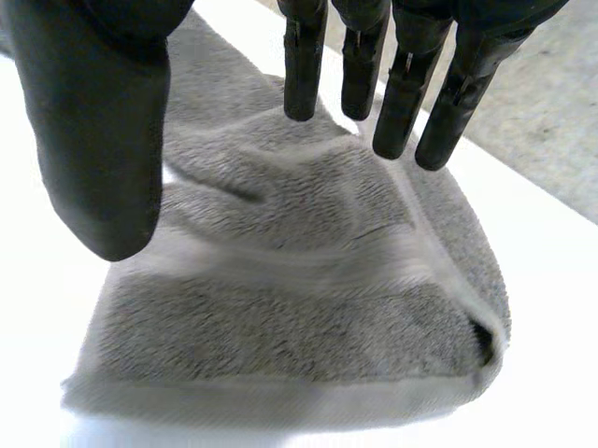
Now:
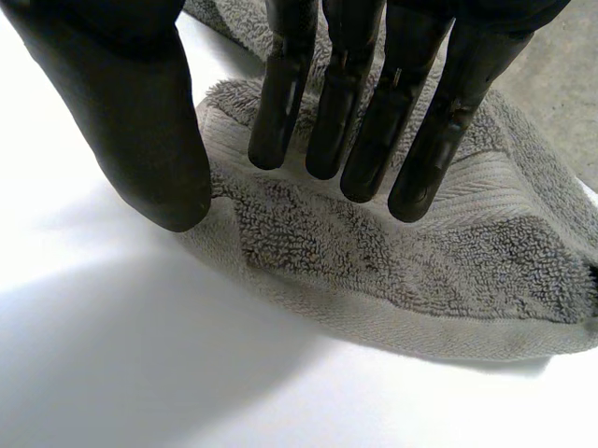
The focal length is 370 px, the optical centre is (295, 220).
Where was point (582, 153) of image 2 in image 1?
[513, 147]
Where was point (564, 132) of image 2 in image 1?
[495, 129]
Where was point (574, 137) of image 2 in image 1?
[503, 133]
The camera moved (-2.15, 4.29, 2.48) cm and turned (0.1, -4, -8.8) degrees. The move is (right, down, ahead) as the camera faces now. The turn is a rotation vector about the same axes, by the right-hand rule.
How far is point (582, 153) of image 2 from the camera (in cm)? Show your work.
Match in image 1: (513, 147)
Lens distortion: small
With the camera's turn undone = (513, 147) rotated by (-0.1, 4, 8.8) degrees = (558, 182)
Parallax in y = 182 - 153 = 29 px
Pixels from centre = 182 - 220 = -38 px
Depth = (focal length * move down - pixels from centre * move ahead) / parallax = (370 * 4.29 - (-38) * 2.48) / 29 = (1587.3 - (-94.24)) / 29 = 1681.54 / 29 = 58.0 cm
